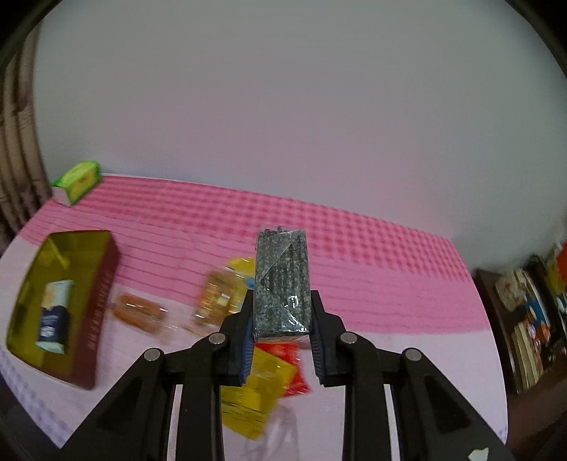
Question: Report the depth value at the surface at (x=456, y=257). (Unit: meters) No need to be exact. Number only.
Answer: 0.45

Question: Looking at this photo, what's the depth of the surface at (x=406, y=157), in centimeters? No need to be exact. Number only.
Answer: 39

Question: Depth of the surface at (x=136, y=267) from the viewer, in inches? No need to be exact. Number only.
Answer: 11

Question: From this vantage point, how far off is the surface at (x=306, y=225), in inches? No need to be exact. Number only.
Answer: 17

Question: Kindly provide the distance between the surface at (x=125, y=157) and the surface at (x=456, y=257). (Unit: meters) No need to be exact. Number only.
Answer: 0.92

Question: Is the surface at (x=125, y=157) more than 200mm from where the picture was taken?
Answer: yes

